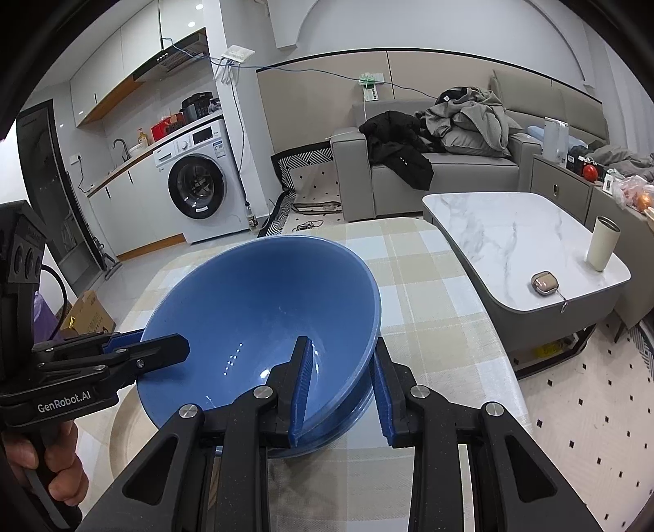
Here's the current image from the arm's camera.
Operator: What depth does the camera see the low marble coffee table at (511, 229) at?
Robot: ~634 millimetres
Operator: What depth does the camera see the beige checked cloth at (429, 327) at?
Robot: ~315 millimetres
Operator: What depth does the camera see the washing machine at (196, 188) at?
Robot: ~1676 millimetres
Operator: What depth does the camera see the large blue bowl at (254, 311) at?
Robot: ~224 millimetres
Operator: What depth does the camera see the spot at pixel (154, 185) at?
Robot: ~1561 millimetres
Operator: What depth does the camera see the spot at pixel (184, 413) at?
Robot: ~62 millimetres
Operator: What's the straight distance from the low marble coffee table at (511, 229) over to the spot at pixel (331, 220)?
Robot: ~1269 millimetres
